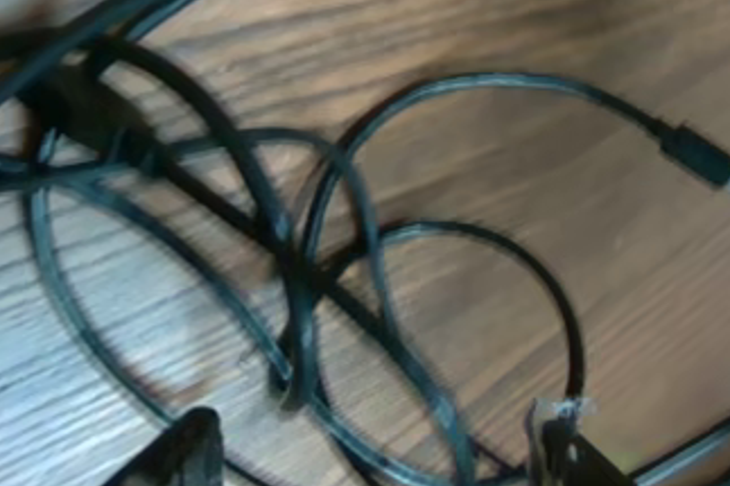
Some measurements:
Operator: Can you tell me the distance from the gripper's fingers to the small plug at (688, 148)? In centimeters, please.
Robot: 16.8
